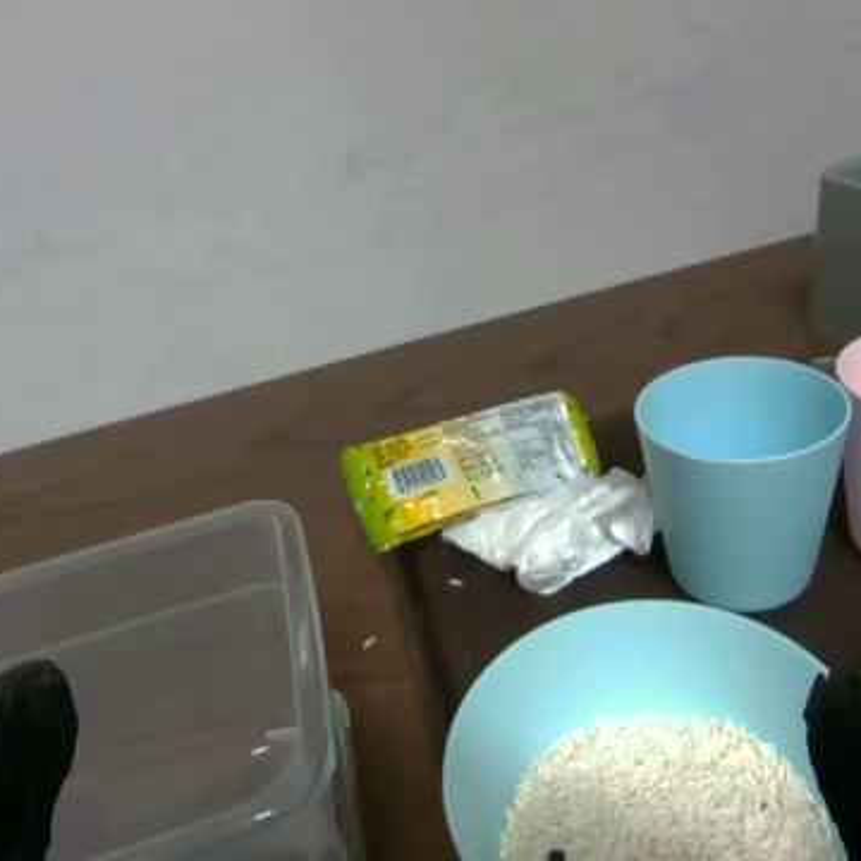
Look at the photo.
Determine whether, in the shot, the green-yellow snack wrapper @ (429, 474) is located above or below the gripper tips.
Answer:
above
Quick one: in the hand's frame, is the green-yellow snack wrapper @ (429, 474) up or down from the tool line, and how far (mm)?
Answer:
114 millimetres down
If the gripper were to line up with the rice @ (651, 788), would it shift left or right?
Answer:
right
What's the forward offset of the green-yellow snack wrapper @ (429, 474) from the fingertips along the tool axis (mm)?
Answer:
around 261 millimetres
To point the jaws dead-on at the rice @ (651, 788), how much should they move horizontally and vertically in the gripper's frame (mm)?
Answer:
64 millimetres right / 134 millimetres down
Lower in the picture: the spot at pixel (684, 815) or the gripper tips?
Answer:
the spot at pixel (684, 815)
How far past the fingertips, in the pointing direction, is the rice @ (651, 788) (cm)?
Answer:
around 9.7 centimetres
